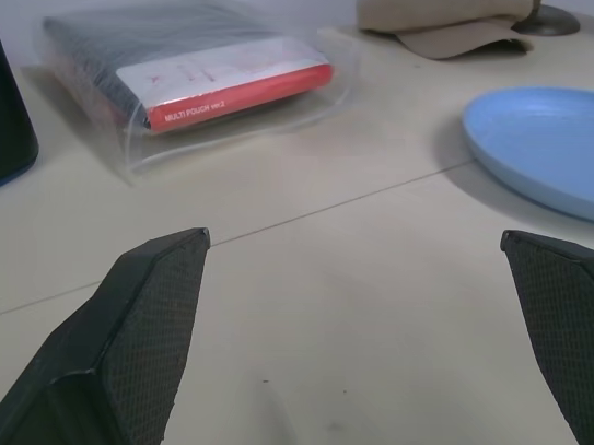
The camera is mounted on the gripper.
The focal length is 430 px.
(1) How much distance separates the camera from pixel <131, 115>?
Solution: 30.6 centimetres
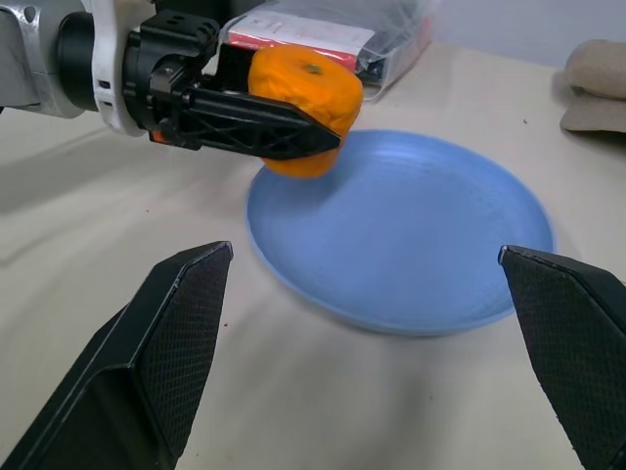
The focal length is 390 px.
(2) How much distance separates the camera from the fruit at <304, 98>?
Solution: 19.4 centimetres
